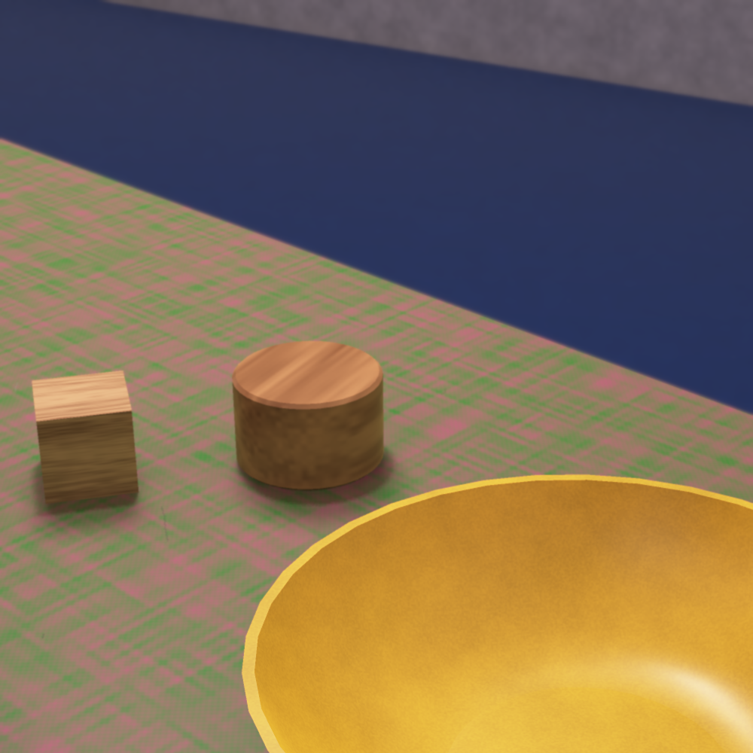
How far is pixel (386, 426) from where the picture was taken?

The picture puts pixel (386, 426) at a depth of 0.601 m.

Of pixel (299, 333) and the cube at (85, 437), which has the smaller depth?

Comparing pixel (299, 333) and the cube at (85, 437), the smaller distance from the camera belongs to the cube at (85, 437).

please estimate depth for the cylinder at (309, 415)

The estimated depth of the cylinder at (309, 415) from the camera is 0.546 m.

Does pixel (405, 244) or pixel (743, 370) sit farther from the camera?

Between pixel (405, 244) and pixel (743, 370), the one lying at greater depth is pixel (405, 244).

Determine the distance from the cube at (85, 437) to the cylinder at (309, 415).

The actual distance between the cube at (85, 437) and the cylinder at (309, 415) is close to 0.074 m.

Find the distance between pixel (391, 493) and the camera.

Along the camera's viewing axis, pixel (391, 493) is 0.558 m out.

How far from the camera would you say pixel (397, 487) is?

Relative to the camera, pixel (397, 487) sits at a depth of 0.562 m.

